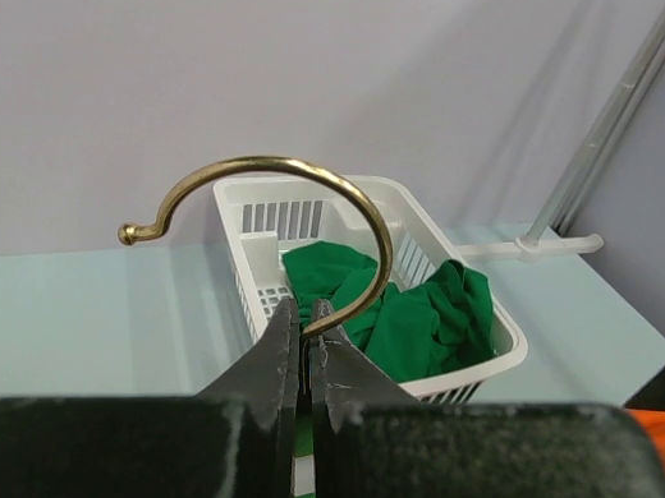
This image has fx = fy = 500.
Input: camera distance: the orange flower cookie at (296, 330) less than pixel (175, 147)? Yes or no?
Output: Orange flower cookie not found.
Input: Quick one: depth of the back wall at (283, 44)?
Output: 686 mm.
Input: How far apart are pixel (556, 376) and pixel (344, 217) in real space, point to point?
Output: 404 mm.
